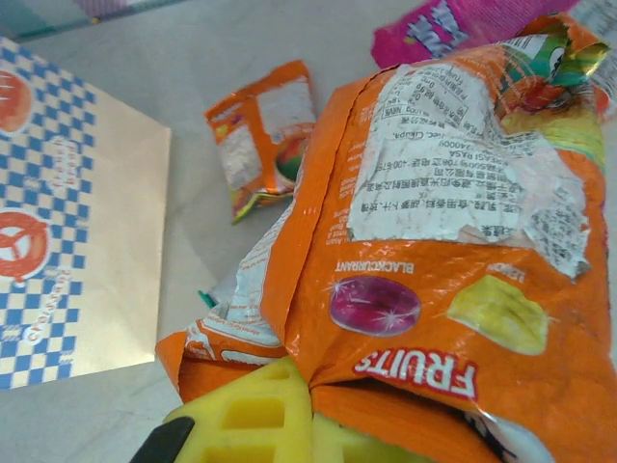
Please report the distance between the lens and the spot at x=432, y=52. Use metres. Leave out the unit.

0.326

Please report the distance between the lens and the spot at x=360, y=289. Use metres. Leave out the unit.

0.074

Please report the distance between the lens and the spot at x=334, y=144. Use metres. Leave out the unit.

0.096

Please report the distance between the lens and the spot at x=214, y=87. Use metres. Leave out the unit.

0.490

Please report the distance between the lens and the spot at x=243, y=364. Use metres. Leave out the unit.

0.094

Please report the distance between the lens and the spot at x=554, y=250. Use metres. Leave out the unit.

0.071

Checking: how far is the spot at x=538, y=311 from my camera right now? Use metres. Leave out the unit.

0.065

